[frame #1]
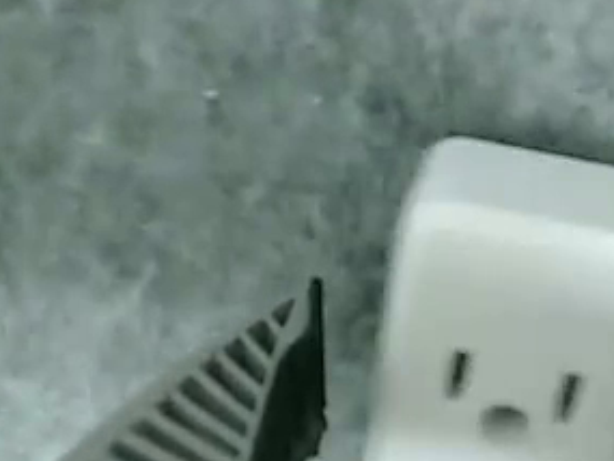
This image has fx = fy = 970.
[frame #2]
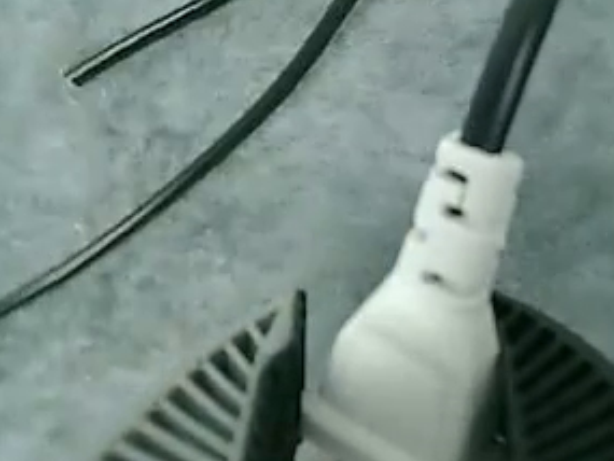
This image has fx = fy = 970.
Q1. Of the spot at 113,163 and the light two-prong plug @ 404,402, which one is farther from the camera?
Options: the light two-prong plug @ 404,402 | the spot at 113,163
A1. the spot at 113,163

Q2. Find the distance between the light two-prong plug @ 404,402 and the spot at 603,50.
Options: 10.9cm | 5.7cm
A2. 10.9cm

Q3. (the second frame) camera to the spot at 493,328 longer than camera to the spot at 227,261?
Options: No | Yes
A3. No

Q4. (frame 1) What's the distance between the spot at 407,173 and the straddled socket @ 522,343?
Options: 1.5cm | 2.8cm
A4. 2.8cm

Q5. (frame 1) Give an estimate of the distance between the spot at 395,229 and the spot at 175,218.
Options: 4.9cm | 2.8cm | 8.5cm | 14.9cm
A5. 2.8cm

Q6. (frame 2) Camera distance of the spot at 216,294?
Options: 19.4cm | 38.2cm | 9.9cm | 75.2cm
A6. 19.4cm

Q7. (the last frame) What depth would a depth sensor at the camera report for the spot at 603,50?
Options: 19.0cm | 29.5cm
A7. 19.0cm

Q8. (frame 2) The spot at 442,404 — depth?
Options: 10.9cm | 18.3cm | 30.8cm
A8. 10.9cm

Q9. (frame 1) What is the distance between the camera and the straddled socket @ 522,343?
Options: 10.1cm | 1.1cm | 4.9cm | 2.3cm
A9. 10.1cm

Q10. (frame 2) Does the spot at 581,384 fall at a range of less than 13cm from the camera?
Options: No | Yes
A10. Yes

